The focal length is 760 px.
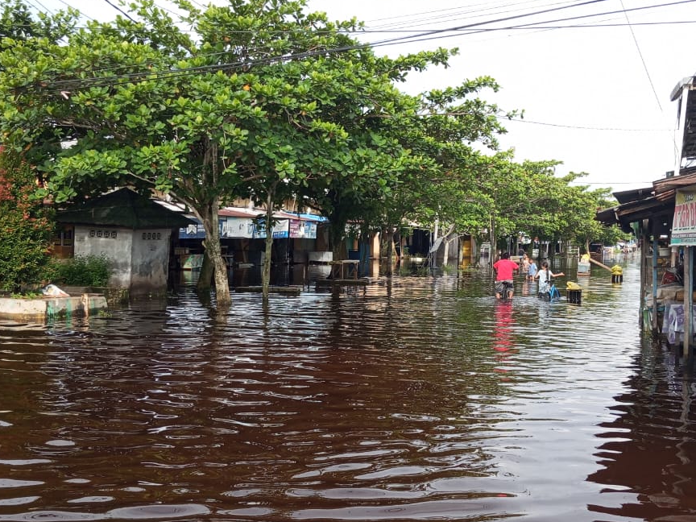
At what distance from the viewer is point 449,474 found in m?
6.59

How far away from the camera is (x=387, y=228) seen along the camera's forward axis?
134ft

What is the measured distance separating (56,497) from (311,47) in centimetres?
1710

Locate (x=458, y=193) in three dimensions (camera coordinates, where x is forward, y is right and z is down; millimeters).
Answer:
(34797, 5097, -3095)

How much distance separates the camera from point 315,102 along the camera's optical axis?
19.0 m

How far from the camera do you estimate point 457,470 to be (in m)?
6.69

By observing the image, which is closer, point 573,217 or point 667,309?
point 667,309

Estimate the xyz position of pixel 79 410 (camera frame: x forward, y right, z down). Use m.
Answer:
(8.74, -3.10, 1.72)

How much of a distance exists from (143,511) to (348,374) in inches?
246

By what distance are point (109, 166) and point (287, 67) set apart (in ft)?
17.2

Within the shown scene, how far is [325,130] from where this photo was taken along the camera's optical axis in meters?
19.9

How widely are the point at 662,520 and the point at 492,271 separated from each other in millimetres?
47416

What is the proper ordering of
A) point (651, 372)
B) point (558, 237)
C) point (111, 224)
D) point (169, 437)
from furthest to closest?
point (558, 237)
point (111, 224)
point (651, 372)
point (169, 437)

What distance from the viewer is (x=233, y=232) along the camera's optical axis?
33.9 meters

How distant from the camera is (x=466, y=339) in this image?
16.2m

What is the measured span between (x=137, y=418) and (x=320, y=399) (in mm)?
2337

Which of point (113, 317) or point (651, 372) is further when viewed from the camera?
point (113, 317)

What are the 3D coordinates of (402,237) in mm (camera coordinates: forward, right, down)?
(52956, 3808, -1664)

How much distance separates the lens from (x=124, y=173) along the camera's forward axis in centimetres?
1935

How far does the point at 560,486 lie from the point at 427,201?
92.7 ft

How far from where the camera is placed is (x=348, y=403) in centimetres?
945

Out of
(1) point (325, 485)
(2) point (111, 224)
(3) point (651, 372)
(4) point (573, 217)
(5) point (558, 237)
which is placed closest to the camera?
(1) point (325, 485)

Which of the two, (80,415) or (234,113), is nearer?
(80,415)
